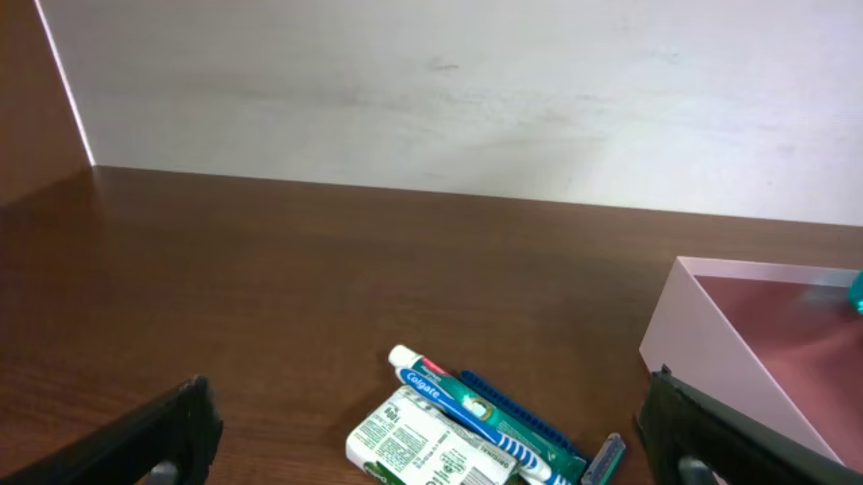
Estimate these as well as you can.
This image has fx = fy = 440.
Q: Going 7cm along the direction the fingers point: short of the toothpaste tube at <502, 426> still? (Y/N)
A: Y
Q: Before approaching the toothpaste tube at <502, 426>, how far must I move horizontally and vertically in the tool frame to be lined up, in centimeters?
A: right 4.3, down 14.9
